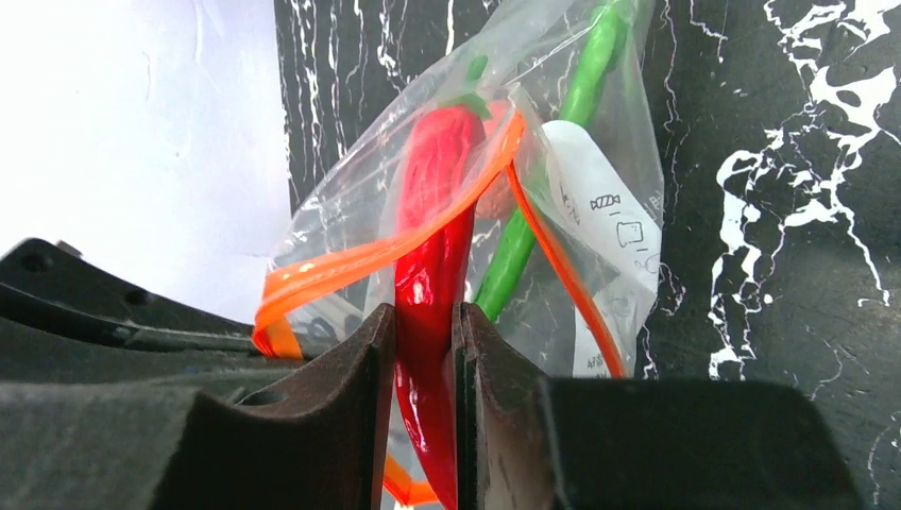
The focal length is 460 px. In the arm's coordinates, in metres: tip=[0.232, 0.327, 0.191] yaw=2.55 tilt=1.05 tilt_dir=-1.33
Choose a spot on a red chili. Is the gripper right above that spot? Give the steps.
Red chili: pixel (429, 270)
Where the gripper would land: (677, 241)
Error right in the picture ≈ 0.007 m, ignoring height (the point only appears left of the landing spot because of the viewpoint)
Error up in the picture ≈ 0.017 m, ignoring height (the point only appears below the landing spot because of the viewpoint)
Picture right, in the arm's axes = (cos(yaw), sin(yaw)) = (cos(2.55), sin(2.55)) = (-0.830, 0.558)
Picture up, in the arm's axes = (-sin(yaw), cos(yaw)) = (-0.558, -0.830)
Move = error right × picture right + error up × picture up = 0.007 × (-0.830, 0.558) + 0.017 × (-0.558, -0.830) = (-0.015, -0.010) m
Target = tip + move = (0.232, 0.327) + (-0.015, -0.010) = (0.217, 0.317) m
Distance to move = √((-0.015)² + (-0.010)²) = 0.018 m
Lined up (within 0.02 m)? 0.018 < 0.02, so yes
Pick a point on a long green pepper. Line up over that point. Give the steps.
Long green pepper: pixel (608, 29)
Where the gripper would land: (677, 241)
Error right in the picture ≈ -0.040 m
Error up in the picture ≈ 0.112 m
Picture right, in the arm's axes = (cos(yaw), sin(yaw)) = (cos(2.55), sin(2.55)) = (-0.830, 0.558)
Picture up, in the arm's axes = (-sin(yaw), cos(yaw)) = (-0.558, -0.830)
Move = error right × picture right + error up × picture up = -0.040 × (-0.830, 0.558) + 0.112 × (-0.558, -0.830) = (-0.029, -0.115) m
Target = tip + move = (0.232, 0.327) + (-0.029, -0.115) = (0.203, 0.212) m
Distance to move = √((-0.029)² + (-0.115)²) = 0.119 m
Lined up before the move (within 0.02 m)? 0.119 ≥ 0.02, so no
